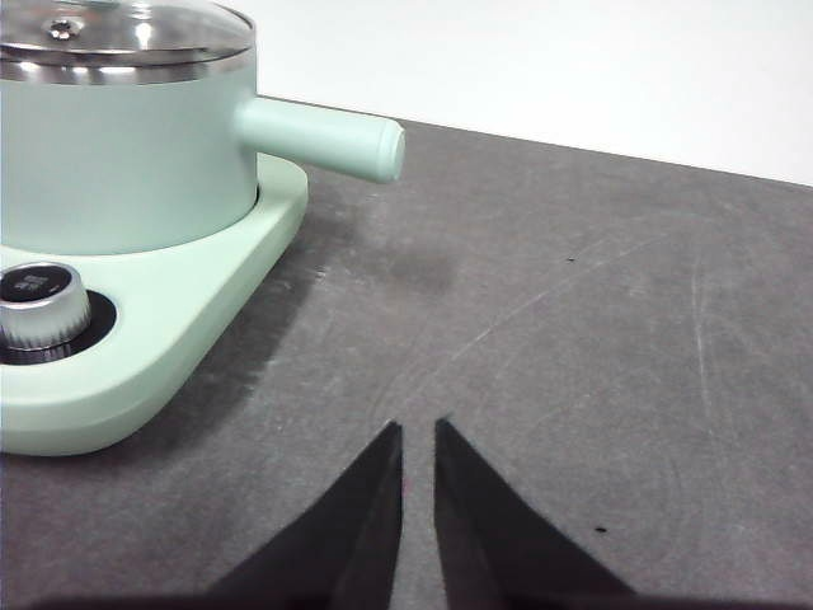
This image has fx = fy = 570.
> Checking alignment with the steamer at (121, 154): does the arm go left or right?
left
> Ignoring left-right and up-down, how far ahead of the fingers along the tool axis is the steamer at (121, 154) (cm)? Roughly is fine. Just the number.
15
